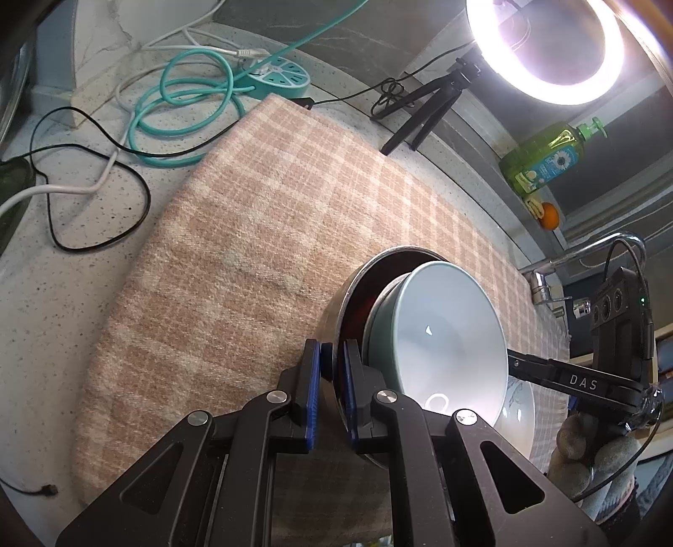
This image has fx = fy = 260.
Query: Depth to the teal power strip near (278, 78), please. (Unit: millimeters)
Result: 275 mm.
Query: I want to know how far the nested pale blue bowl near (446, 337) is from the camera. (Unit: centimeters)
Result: 15.3 cm.
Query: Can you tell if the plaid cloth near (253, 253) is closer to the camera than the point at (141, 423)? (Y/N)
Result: N.
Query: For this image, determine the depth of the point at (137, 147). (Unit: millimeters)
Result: 184 mm.
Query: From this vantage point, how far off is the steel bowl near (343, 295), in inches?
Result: 5.2 in.
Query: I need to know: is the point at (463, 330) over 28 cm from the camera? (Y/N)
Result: N.
